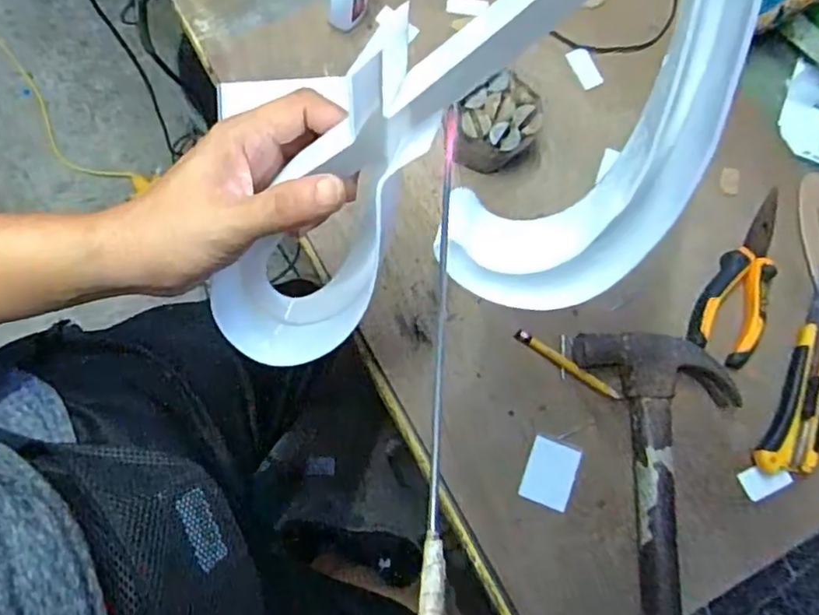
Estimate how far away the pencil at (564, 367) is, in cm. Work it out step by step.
Edges: (516, 331), (618, 399)
Physical size across the view ≈ 10.1 cm
Apparent size = √((618 - 516)² + (399 - 331)²) = 123 px
Focal length ≈ 620 px
Depth = focal length · physical size / apparent size = 620 · 10.1 / 123 = 50.9 cm
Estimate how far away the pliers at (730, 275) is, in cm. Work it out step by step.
Edges: (777, 189), (692, 343)
Physical size across the view ≈ 14.7 cm
Apparent size = √((777 - 692)² + (343 - 189)²) = 176 px
Depth = focal length · physical size / apparent size = 620 · 14.7 / 176 = 51.8 cm
